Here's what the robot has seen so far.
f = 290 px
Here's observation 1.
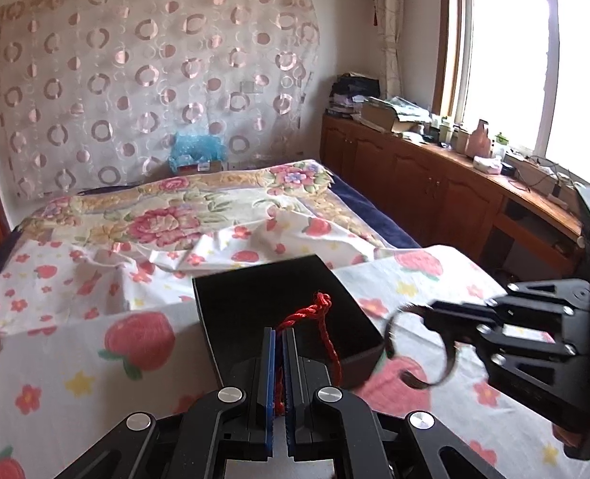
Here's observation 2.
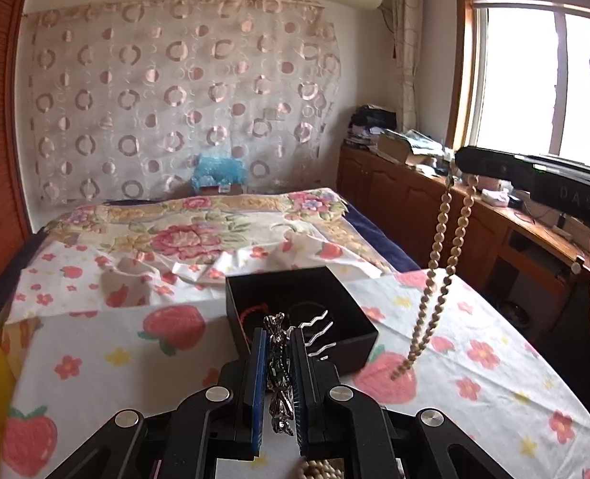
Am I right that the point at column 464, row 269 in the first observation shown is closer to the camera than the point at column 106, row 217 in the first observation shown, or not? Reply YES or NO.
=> YES.
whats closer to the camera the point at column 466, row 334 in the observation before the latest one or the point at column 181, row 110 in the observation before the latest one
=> The point at column 466, row 334 in the observation before the latest one.
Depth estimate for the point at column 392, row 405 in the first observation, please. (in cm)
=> 21.6 cm.
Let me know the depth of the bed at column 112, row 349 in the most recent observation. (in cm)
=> 26.3 cm.
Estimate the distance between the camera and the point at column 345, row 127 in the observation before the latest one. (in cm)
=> 196.9 cm.
